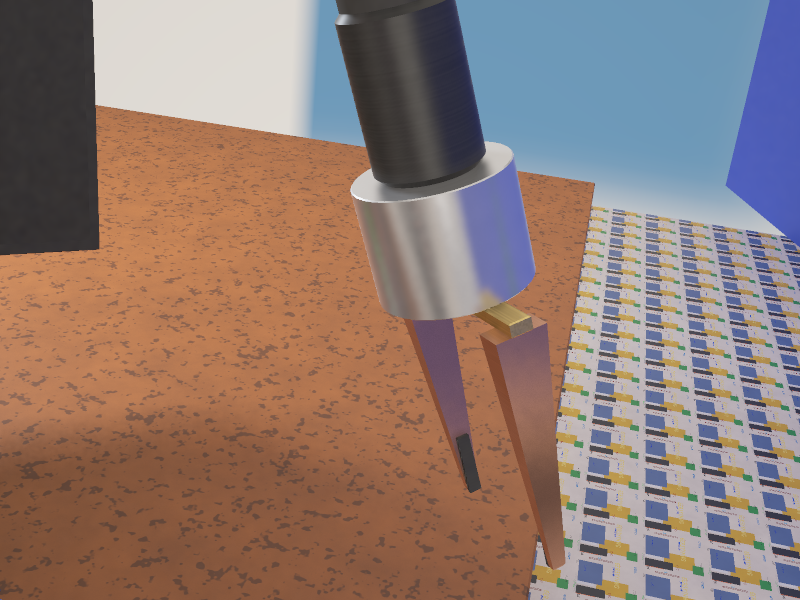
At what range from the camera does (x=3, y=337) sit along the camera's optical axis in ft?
3.692

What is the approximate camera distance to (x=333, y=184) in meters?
1.733

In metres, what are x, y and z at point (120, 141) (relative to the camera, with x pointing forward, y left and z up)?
(1.842, 0.510, 0.289)

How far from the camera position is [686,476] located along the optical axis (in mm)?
2697

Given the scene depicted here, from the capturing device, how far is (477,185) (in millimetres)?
364

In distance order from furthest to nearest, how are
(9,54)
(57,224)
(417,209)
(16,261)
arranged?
(16,261)
(57,224)
(9,54)
(417,209)

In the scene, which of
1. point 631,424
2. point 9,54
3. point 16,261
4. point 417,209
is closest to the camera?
point 417,209

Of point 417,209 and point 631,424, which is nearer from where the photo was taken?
point 417,209

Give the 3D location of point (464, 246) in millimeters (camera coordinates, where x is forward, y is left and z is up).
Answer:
(370, -24, 20)

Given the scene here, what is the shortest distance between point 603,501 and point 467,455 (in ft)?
7.131

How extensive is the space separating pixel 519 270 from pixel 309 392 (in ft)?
2.351

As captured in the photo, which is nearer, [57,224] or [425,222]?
[425,222]

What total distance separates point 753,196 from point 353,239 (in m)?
3.924

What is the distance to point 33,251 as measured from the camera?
996mm

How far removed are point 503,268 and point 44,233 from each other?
0.727 meters

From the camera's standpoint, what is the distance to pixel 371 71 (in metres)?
0.356

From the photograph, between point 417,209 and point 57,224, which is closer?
point 417,209

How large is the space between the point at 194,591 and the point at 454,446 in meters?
0.390

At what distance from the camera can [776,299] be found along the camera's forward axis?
12.813ft

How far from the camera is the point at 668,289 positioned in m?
3.892

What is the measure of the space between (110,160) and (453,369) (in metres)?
1.400

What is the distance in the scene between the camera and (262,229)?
150.6 centimetres

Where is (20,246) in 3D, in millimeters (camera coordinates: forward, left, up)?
(989, 372, 52)
